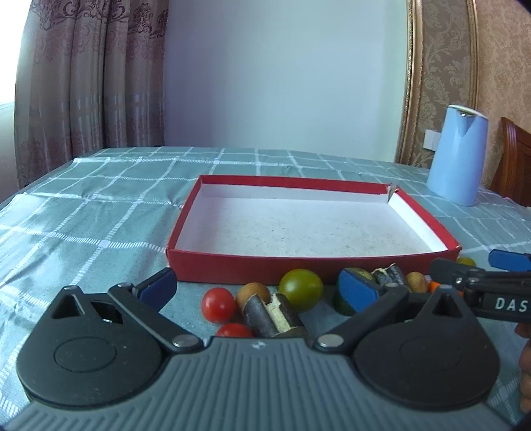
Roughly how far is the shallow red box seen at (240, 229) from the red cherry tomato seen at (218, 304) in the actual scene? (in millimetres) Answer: 133 millimetres
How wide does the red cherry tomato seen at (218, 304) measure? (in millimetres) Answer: 26 millimetres
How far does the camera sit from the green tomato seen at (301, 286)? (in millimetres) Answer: 176 millimetres
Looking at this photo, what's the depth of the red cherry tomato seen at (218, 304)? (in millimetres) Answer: 165 millimetres
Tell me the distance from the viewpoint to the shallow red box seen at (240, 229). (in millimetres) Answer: 290 millimetres
